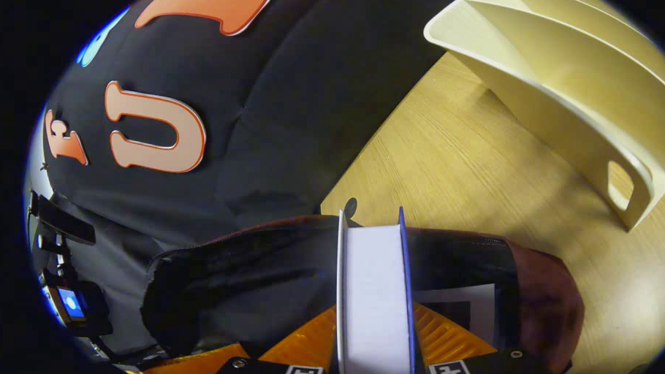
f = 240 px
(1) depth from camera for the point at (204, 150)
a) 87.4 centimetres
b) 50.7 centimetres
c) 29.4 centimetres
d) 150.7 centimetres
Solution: b
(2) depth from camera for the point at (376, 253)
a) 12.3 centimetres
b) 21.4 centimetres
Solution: a
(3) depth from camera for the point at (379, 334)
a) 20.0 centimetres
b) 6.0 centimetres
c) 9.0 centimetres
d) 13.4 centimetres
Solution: c
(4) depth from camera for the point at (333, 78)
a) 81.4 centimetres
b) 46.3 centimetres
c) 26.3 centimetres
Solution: b
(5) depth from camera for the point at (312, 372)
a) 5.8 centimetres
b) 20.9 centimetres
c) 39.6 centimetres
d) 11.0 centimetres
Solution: a
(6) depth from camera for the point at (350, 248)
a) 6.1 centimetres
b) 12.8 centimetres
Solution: b
